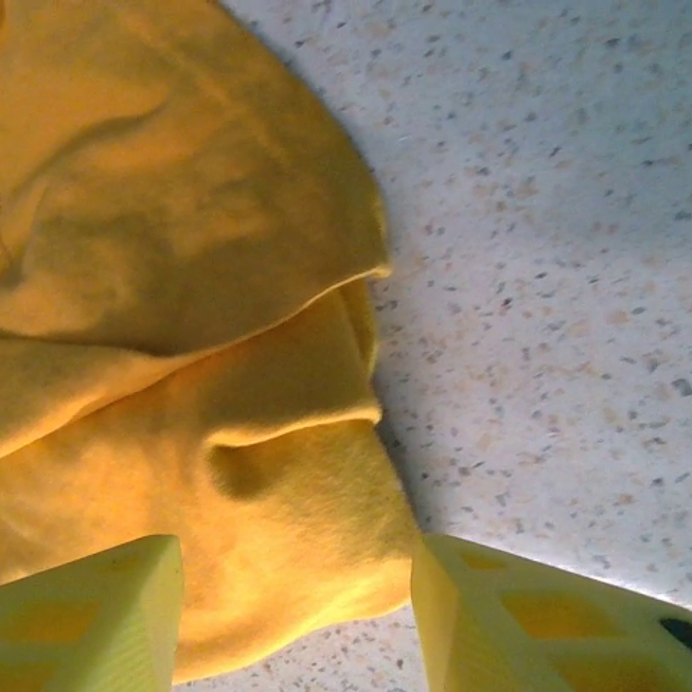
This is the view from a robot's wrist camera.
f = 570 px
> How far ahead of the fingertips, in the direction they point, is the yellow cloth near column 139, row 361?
5.7 cm more.
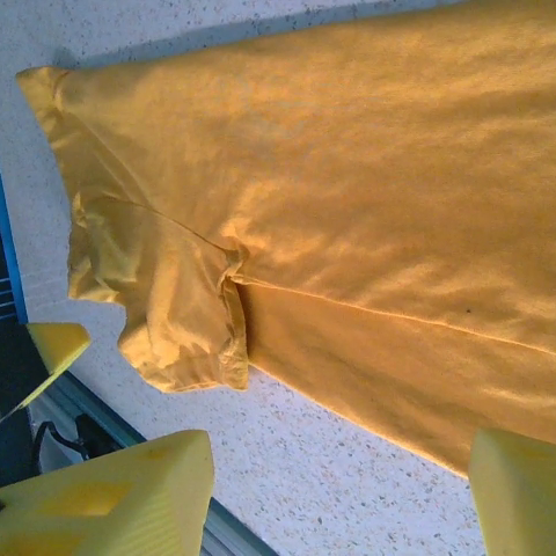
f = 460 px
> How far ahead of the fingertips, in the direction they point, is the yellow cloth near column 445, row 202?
11.8 cm more.
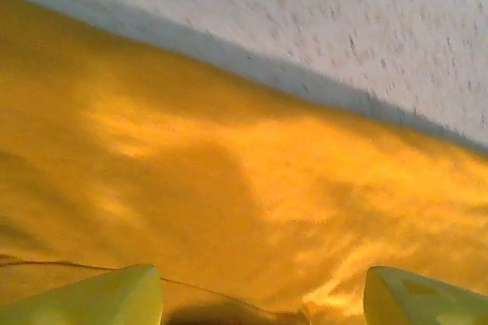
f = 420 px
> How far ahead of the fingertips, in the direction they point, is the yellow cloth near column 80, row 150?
6.8 cm more.
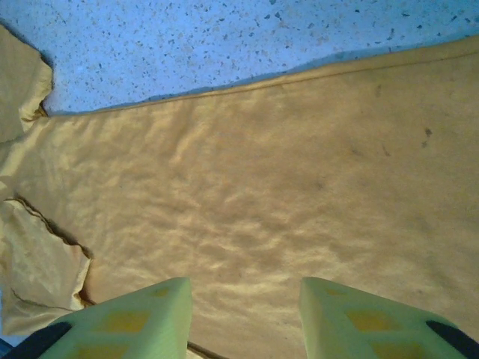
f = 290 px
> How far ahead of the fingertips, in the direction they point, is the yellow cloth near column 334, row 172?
9.9 cm more.
